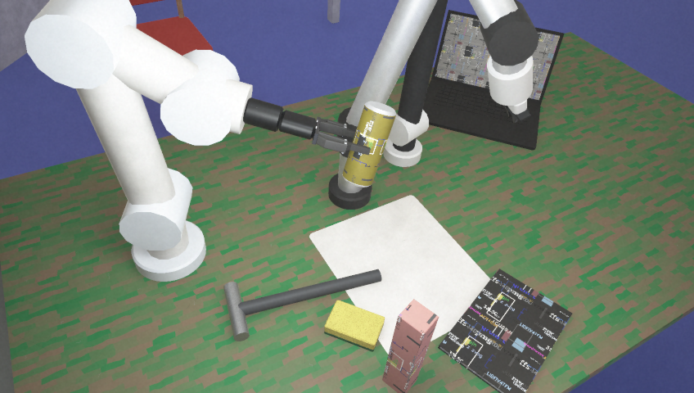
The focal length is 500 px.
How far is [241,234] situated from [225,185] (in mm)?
157

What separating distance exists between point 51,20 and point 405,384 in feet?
2.31

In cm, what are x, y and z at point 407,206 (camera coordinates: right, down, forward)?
(13.6, 2.3, 114.0)

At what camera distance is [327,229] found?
3.532ft

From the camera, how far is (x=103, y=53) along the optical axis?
24.91 inches

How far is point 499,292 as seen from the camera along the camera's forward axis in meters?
0.98

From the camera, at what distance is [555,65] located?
5.400ft

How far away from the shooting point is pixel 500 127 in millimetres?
1361

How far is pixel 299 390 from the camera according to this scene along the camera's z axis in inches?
32.53

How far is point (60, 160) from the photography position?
250.2 cm

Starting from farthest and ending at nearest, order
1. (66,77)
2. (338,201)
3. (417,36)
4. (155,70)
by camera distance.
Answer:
1. (338,201)
2. (417,36)
3. (155,70)
4. (66,77)

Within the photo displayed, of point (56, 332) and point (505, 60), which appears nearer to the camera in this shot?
point (505, 60)

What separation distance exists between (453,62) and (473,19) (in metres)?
0.13

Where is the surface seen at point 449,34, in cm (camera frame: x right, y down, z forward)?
(29.9, -47.0, 146.4)

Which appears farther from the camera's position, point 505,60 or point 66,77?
point 505,60

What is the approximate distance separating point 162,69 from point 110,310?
466 millimetres

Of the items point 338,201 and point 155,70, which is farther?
point 338,201

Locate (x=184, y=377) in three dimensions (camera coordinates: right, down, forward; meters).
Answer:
(-0.268, 0.298, 0.830)

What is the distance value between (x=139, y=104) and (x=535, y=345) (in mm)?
777

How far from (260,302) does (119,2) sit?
53.1 centimetres

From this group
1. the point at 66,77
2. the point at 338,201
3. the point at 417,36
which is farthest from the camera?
the point at 338,201

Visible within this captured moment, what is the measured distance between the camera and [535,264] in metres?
1.04

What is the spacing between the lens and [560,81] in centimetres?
157.4
